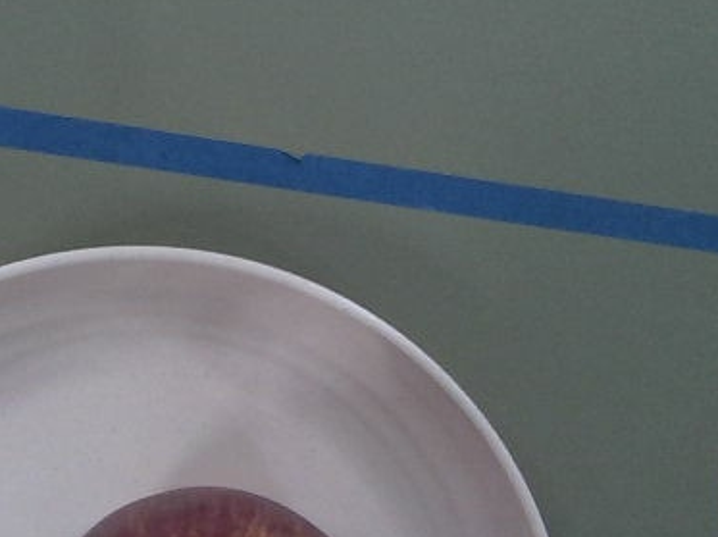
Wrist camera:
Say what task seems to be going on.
Unclear; perhaps moving a fruit to or from a plate
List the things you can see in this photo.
Plate, reddish round item, blue tape, grey-green surface
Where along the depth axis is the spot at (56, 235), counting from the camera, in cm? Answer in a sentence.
The distance from the camera to the spot at (56, 235) comes out to 21.8 cm.
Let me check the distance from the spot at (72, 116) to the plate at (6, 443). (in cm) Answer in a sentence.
distance from the spot at (72, 116) to the plate at (6, 443) is roughly 8.3 cm
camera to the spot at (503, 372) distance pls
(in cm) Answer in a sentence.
The z-distance from the camera to the spot at (503, 372) is 23.8 cm.
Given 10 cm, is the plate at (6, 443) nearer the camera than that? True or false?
false
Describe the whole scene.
A pale, round dish sits on a plain grey-green surface, with only part of it in view at the lower left. A reddish, rounded object that looks like a fruit is partly visible in the dish at the bottom edge. A strip of blue tape runs across the surface above the dish, sloping down to the right.
